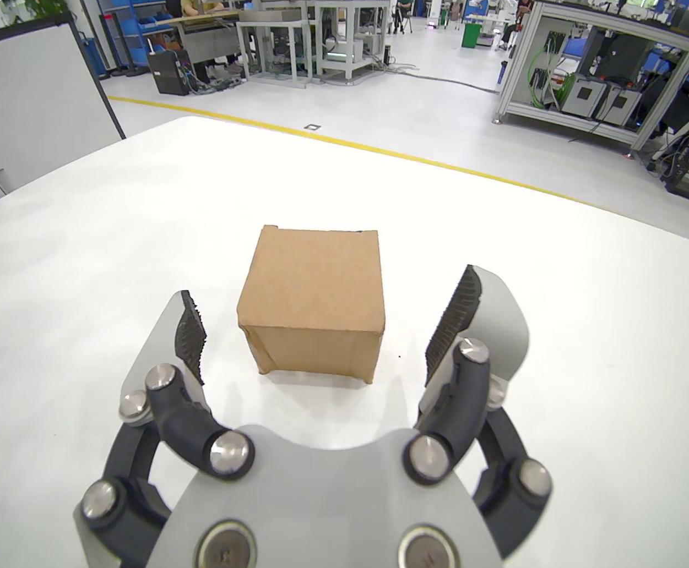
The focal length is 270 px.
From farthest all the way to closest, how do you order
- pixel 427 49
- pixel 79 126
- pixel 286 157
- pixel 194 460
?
pixel 427 49, pixel 79 126, pixel 286 157, pixel 194 460

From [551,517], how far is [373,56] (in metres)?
4.558

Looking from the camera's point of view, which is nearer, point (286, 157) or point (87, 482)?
point (87, 482)

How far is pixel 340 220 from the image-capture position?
1.109 feet

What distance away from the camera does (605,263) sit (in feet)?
0.972

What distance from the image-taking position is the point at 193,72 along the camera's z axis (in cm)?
296.2

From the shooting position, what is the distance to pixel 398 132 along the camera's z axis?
220.1 centimetres

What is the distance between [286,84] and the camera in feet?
10.328

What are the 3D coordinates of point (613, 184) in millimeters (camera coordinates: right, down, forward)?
(1874, -692, 1768)

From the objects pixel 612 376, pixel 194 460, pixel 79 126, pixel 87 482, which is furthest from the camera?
pixel 79 126

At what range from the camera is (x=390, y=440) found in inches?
2.53

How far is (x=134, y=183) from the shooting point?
15.48 inches

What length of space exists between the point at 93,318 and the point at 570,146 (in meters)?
3.097

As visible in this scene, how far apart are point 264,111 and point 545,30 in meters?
2.508

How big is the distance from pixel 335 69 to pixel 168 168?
11.962ft

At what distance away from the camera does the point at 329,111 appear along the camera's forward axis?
2.517 meters

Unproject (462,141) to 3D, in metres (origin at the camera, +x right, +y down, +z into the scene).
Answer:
(0.934, -1.139, 2.103)

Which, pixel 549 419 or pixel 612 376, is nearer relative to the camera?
pixel 549 419

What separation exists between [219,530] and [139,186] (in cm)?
49.0

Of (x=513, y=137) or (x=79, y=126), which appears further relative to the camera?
(x=513, y=137)

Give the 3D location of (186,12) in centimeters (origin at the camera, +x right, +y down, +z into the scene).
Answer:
(-186.0, -320.1, 273.4)

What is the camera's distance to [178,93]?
2953 mm

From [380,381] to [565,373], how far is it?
0.506 feet
